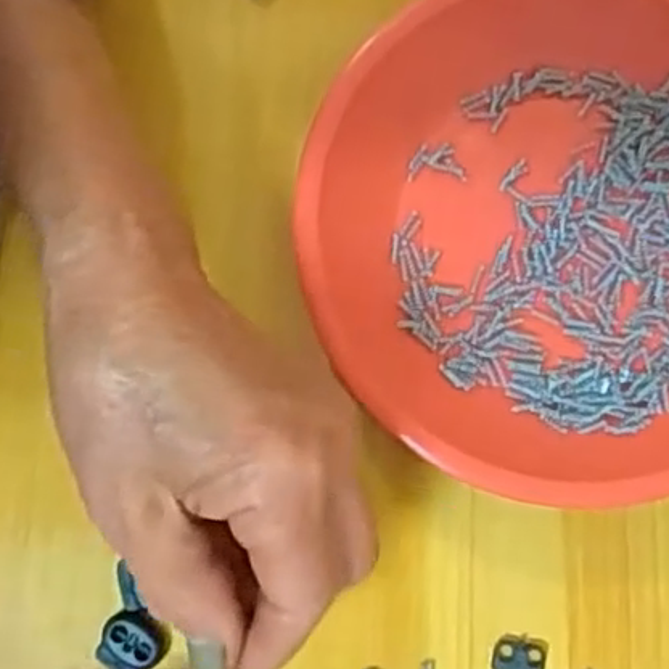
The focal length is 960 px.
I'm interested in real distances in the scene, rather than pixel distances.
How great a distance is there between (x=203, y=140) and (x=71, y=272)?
4.83 inches

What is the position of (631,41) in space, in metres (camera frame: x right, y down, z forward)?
(0.112, -0.111, 0.351)

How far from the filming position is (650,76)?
356 mm

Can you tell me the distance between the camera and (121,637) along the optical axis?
1.117 feet

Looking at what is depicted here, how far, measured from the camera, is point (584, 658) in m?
0.337

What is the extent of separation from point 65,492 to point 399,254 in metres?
0.147

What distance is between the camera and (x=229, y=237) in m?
0.361

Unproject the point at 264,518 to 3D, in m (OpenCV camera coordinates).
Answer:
(-0.018, 0.047, 0.254)

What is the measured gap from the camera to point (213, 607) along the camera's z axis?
0.282 m

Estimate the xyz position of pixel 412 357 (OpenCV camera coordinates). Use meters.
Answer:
(0.028, 0.008, 0.346)

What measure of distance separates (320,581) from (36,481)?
13.5cm

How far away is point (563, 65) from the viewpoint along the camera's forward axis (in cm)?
35.9

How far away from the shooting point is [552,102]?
36.2cm

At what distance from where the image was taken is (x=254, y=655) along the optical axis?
0.932ft

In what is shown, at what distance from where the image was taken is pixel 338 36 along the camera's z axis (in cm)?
37.1

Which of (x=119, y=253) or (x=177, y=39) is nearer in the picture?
(x=119, y=253)

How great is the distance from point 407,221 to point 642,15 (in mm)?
117

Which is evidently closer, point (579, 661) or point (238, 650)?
point (238, 650)

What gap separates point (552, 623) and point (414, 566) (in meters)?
0.053

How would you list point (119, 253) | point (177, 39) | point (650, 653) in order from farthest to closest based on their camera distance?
1. point (177, 39)
2. point (650, 653)
3. point (119, 253)

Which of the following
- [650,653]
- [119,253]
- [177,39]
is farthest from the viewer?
[177,39]
